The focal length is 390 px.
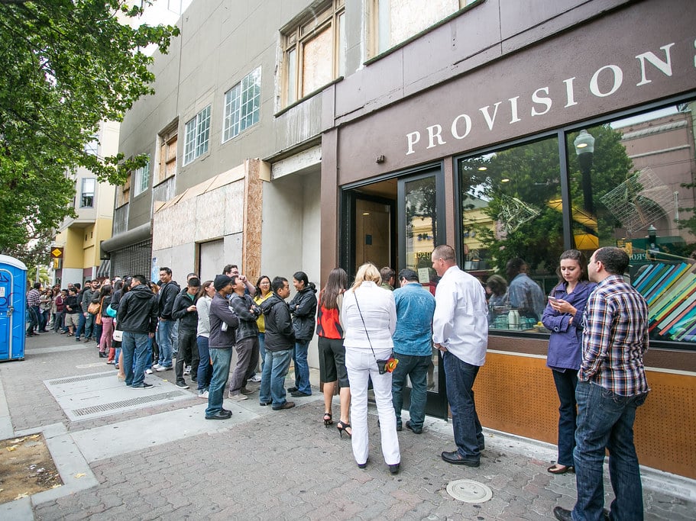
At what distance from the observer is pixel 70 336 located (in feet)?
48.5

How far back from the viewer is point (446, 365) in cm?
398

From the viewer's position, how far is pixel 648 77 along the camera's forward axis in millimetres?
3756

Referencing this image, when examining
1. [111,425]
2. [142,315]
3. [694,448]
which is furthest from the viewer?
[142,315]

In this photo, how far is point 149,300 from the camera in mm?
6905

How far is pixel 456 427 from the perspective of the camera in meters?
3.88

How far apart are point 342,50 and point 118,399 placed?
7.30 metres

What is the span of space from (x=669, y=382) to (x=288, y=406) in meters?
4.43

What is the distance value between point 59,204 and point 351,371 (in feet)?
64.7

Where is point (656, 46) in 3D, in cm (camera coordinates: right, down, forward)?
(290, -201, 373)

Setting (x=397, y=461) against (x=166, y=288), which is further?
(x=166, y=288)

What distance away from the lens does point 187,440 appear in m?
4.49

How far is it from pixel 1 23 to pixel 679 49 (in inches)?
403

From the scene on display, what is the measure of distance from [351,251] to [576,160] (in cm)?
369

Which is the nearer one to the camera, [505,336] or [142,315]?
[505,336]

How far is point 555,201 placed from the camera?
4.52 metres

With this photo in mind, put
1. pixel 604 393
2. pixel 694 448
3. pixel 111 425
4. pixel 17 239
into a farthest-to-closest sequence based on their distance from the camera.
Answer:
pixel 17 239
pixel 111 425
pixel 694 448
pixel 604 393

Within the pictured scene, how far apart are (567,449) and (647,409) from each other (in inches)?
31.3

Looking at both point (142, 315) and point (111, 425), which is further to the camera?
point (142, 315)

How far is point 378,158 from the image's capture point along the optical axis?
20.3 feet

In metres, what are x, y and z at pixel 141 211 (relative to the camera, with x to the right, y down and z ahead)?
(-8.02, -1.90, 15.08)

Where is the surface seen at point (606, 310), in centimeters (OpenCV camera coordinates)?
(171, 33, 261)

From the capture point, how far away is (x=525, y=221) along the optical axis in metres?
4.81
